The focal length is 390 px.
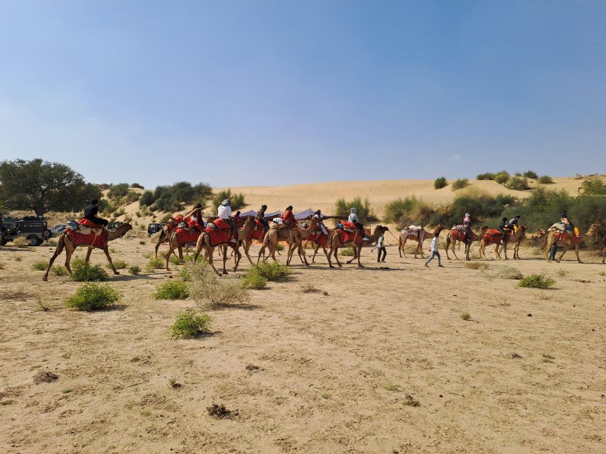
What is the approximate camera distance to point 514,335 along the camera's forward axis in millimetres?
7203

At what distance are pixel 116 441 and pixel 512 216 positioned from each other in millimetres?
33143

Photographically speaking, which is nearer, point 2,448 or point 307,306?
point 2,448

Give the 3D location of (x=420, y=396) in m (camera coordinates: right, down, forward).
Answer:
(1.40, 2.02, 4.63)

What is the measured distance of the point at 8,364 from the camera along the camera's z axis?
17.5 feet

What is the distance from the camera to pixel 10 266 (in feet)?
48.6

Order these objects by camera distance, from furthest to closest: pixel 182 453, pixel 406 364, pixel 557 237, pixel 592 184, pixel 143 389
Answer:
pixel 592 184, pixel 557 237, pixel 406 364, pixel 143 389, pixel 182 453

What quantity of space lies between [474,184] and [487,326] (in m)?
48.8

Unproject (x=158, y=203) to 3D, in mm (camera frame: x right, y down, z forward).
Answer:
(-22298, -3680, 60312)

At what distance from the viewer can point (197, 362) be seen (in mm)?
5527

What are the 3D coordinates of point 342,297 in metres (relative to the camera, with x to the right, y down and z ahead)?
(1.05, 1.87, 10.34)

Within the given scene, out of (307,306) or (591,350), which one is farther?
(307,306)

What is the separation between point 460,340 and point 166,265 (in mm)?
11430

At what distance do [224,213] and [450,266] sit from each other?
11071 mm

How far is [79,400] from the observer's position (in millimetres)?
4367

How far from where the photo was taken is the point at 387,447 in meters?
3.57

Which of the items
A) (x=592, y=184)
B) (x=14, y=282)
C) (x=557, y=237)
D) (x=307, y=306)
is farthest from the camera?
(x=592, y=184)

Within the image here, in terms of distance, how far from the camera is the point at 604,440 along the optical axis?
377 cm

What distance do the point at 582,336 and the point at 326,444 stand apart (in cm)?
612

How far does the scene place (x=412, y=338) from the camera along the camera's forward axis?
6.87m

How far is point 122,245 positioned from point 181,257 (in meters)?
15.3

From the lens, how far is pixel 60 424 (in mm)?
3881
